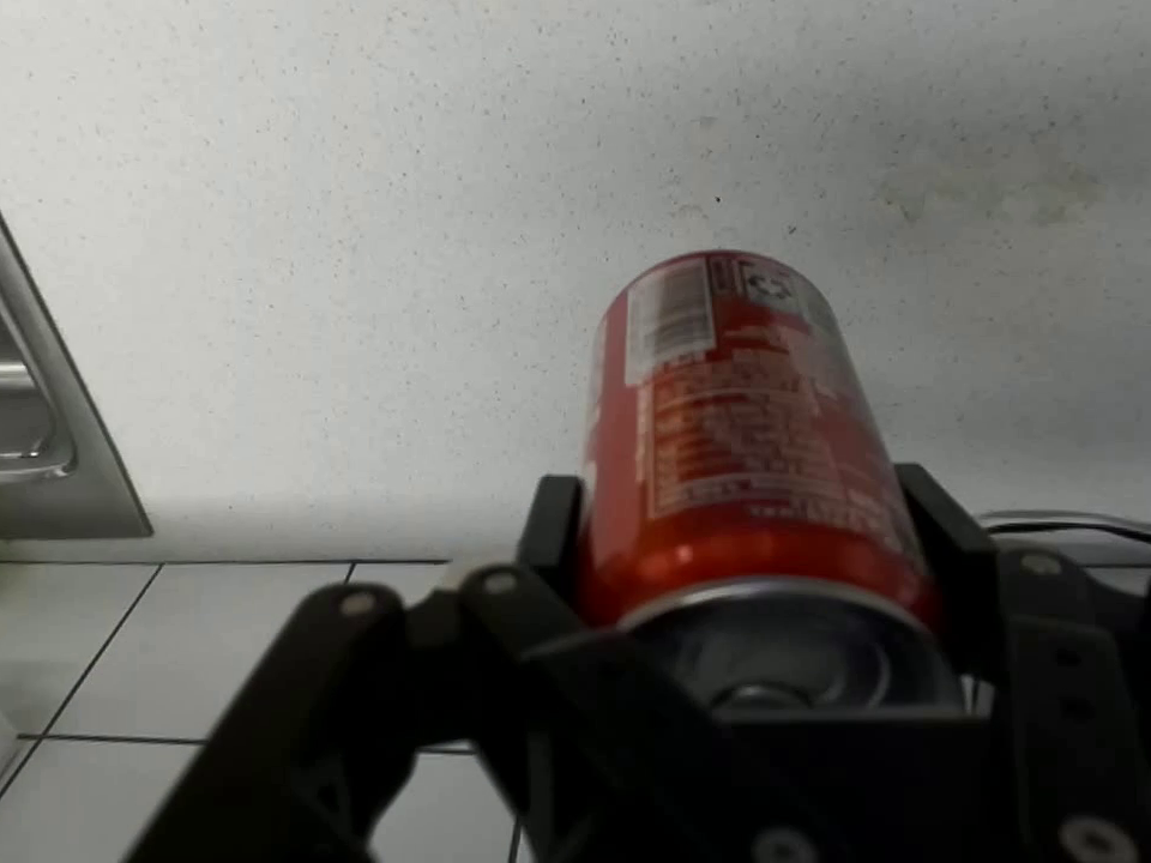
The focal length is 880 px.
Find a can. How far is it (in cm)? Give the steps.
Pixel: (733, 408)
Edge pixels: (586, 482), (896, 477)
Size in the image = sqrt((896 - 586)^2 + (482 - 477)^2) = 310 px
Physical size ≈ 5.1 cm
Depth = focal length * physical size / size in the image = 880 * 5.1 / 310 = 14.5 cm
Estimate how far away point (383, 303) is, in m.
0.68
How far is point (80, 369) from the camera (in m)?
0.75
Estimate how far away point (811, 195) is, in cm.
59.1
